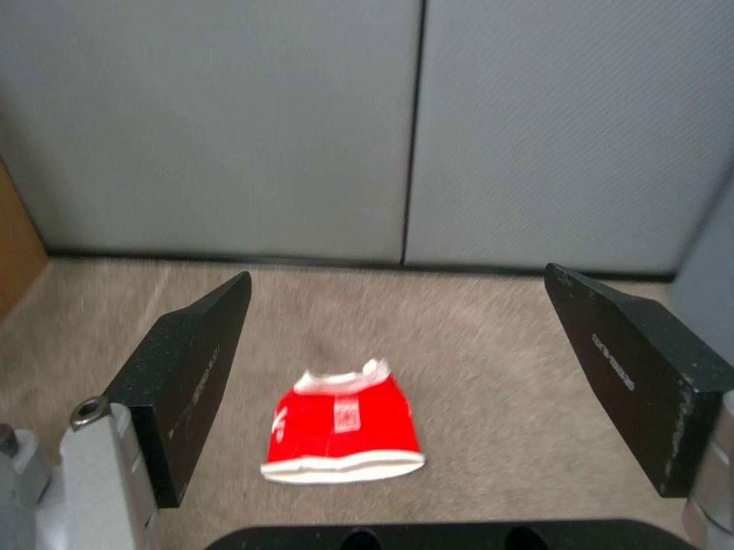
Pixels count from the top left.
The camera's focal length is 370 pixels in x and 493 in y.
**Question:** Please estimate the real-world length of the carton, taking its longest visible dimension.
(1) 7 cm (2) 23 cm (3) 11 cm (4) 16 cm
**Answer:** 4

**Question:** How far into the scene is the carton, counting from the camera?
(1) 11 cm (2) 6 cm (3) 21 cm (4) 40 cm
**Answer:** 4

